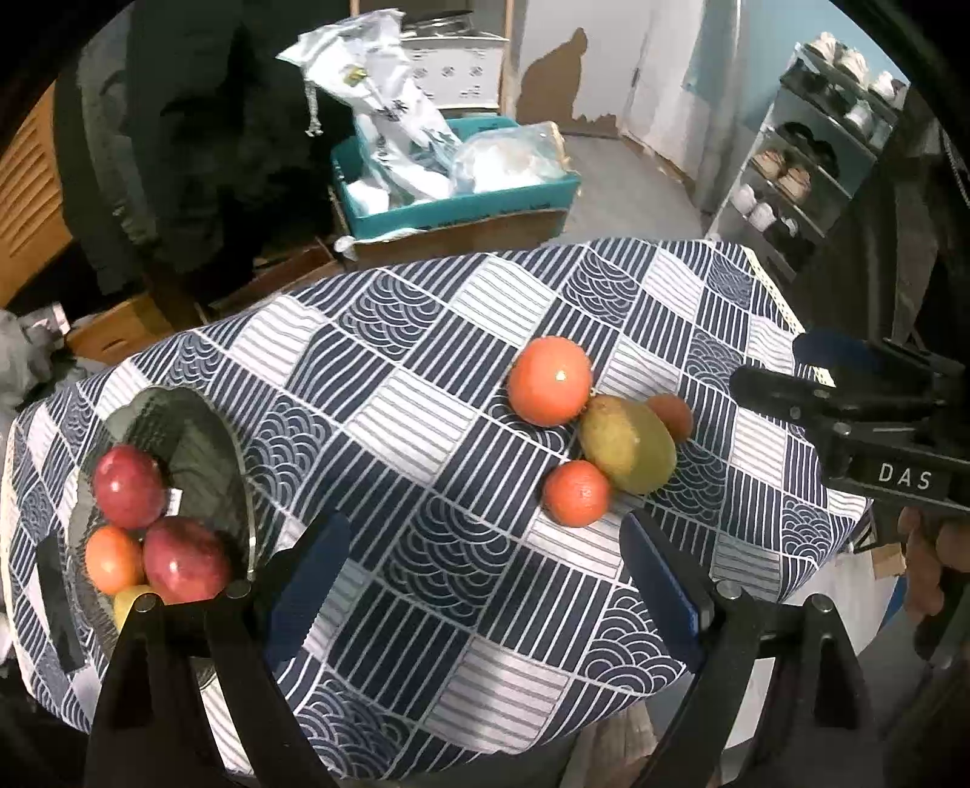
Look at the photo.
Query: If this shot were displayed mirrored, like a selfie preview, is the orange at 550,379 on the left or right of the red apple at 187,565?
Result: left
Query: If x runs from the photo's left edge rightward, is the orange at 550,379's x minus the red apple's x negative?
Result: no
